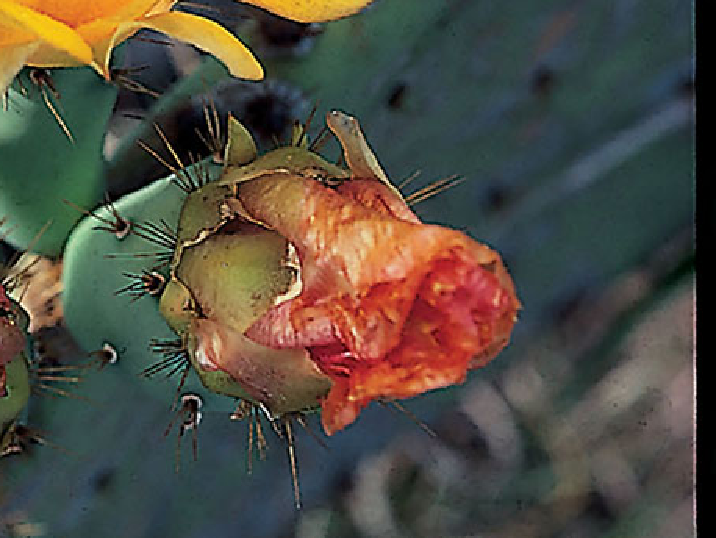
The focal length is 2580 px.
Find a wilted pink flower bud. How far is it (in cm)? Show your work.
Pixel: (329, 285)
Opposite edges: (175, 244), (507, 333)
Apparent size = sqrt((507 - 175)^2 + (333 - 244)^2) = 344 px
Physical size: about 3.0 cm
Distance = focal length * physical size / apparent size = 2580 * 3.0 / 344 = 22.5 cm
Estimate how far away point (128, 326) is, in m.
0.28
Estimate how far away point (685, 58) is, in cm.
35.0
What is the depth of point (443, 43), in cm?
30.2
